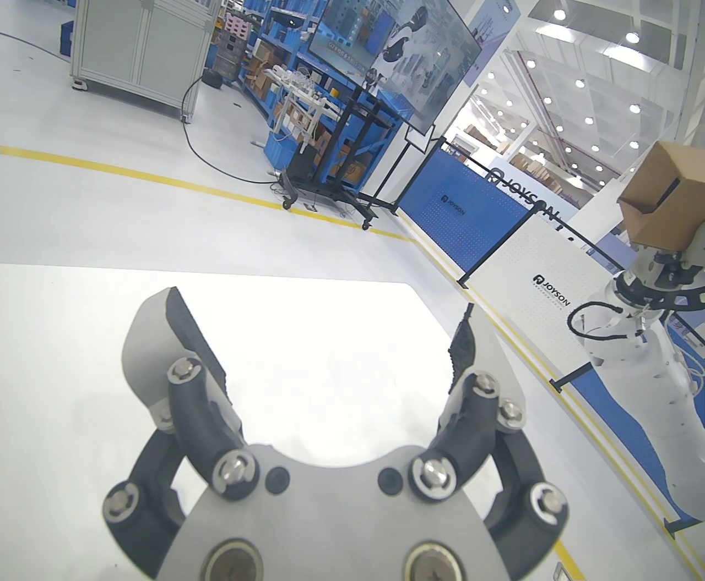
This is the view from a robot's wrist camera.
Question: From the camera's point of view, is point (467, 88) or point (310, 400) farther away?
Answer: point (467, 88)

Question: Give me the range from the camera to point (336, 104). (Unit: meters)
Answer: approximately 2.55 m

Question: Looking at this photo, what's the depth of point (376, 447)? (Unit: meters)
Answer: approximately 0.42 m

Question: Tell me how far into the scene point (517, 233) sits, measured from the camera. (Unit: meters)
Answer: approximately 2.77 m

Question: what's the real distance point (171, 96) to point (336, 104)
(Unit: meters)
Answer: approximately 1.59 m

Question: Now find how far point (517, 233) is from point (467, 88). (Unit: meters)
Answer: approximately 1.79 m

Question: distance from camera to point (171, 96)? (Unit: meters)
Answer: approximately 2.38 m

Question: the camera and point (509, 456) more than 0.03 m apart? Answer yes or no.
Answer: yes

